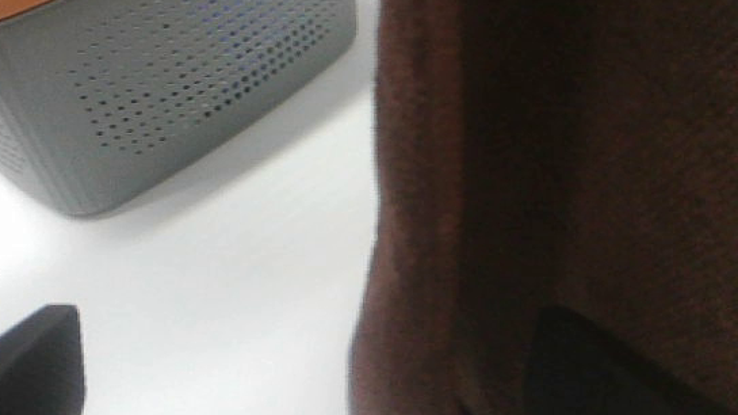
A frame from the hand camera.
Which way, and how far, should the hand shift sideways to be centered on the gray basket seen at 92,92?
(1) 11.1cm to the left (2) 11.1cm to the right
1
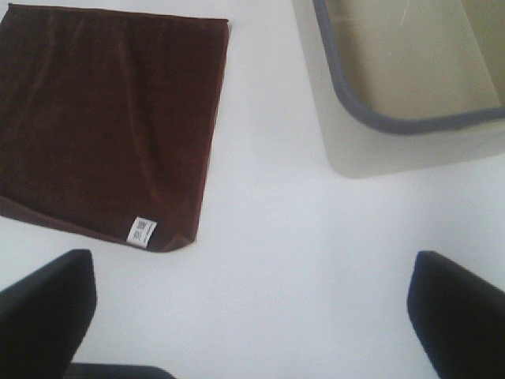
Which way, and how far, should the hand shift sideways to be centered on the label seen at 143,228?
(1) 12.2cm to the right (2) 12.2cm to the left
2
